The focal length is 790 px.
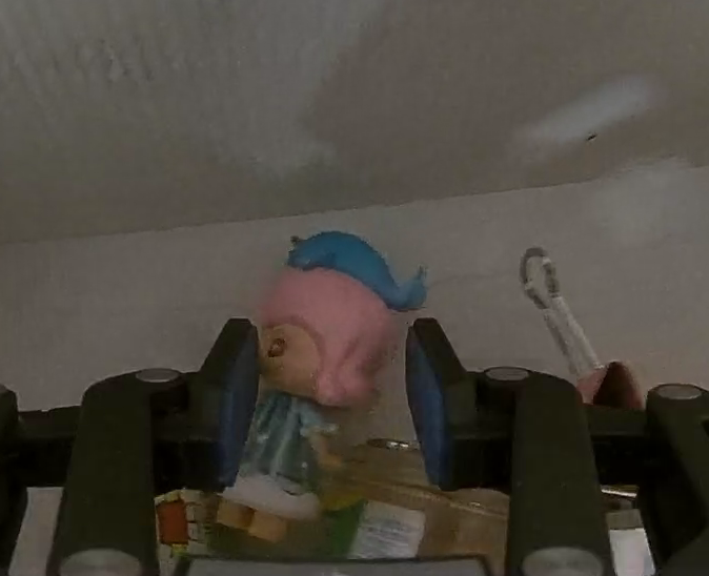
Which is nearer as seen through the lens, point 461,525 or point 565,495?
point 565,495

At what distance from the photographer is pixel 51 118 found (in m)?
0.151

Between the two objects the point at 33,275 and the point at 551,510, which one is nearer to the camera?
the point at 551,510

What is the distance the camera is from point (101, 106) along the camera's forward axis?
5.90 inches

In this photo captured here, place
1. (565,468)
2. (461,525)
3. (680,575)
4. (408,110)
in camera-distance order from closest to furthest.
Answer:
1. (680,575)
2. (565,468)
3. (461,525)
4. (408,110)

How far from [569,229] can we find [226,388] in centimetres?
13.0

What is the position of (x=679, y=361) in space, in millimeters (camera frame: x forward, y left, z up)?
(204, -89, -23)

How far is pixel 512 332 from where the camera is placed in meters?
0.205

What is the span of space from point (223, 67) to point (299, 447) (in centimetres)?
8.0

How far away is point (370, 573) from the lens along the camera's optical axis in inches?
2.50

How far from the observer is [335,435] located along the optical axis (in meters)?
0.171

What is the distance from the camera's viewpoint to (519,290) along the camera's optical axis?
0.208 metres

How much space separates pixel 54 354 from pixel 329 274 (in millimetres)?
78

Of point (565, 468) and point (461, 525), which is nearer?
point (565, 468)

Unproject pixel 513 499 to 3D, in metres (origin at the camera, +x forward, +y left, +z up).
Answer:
(0.079, -0.016, -0.022)

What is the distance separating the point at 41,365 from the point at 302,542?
0.284ft

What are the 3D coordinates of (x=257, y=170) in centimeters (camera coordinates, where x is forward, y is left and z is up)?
(18.5, 2.3, 2.8)

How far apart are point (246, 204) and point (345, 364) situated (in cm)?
5.4

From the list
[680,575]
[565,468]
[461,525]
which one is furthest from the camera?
[461,525]

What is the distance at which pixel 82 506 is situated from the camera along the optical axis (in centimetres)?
7.3

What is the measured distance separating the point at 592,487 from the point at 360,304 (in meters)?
0.102

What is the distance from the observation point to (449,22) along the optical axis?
5.64 inches

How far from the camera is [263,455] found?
16.6cm
